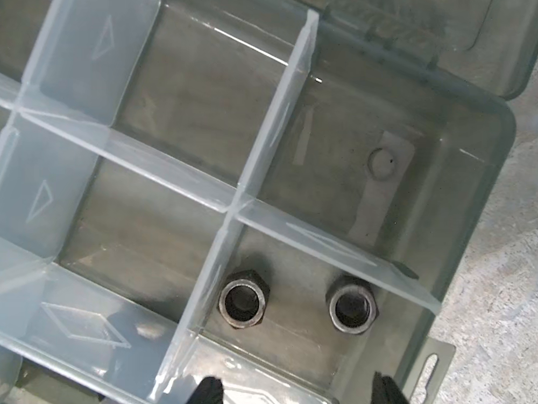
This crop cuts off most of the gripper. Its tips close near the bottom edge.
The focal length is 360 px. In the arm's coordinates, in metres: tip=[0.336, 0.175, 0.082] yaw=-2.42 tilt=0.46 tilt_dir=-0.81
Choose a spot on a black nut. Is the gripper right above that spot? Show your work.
Black nut: pixel (245, 290)
Where the gripper would land: (290, 306)
Error right in the picture: about -0.021 m
Error up in the picture: about 0.008 m
Picture right, in the arm's axes = (cos(yaw), sin(yaw)) = (cos(-2.42), sin(-2.42)) = (-0.751, -0.661)
Picture up, in the arm's axes = (-sin(yaw), cos(yaw)) = (0.661, -0.751)
Move = error right * picture right + error up * picture up = -0.021 * (-0.751, -0.661) + 0.008 * (0.661, -0.751) = (0.021, 0.008) m
New position = tip + move = (0.336, 0.175) + (0.021, 0.008) = (0.357, 0.183) m
Distance to move = sqrt(0.021^2 + 0.008^2) = 0.022 m
Lined up (within 0.02 m)? 0.022 >= 0.02, so no
